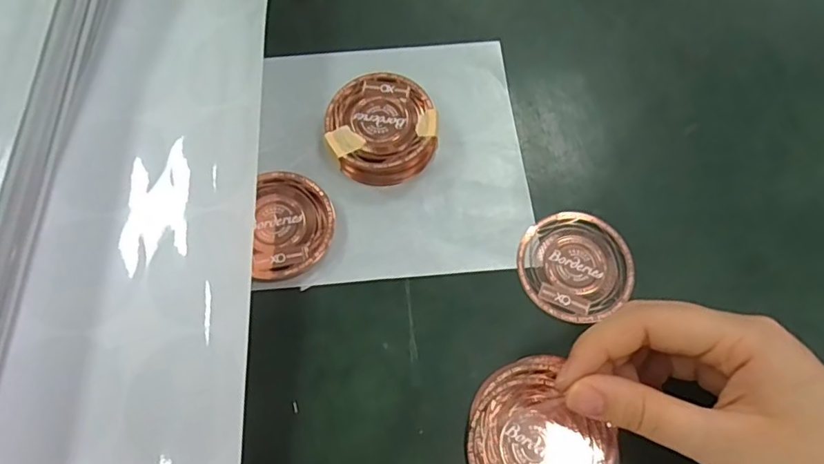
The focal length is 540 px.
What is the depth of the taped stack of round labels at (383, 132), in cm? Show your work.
Edges: (324, 129), (436, 129)
True span ≈ 6.3 cm
Apparent span = 436 - 324 = 112 px
Distance from the camera = focal length · true span / apparent span = 540 · 6.3 / 112 = 30.4 cm
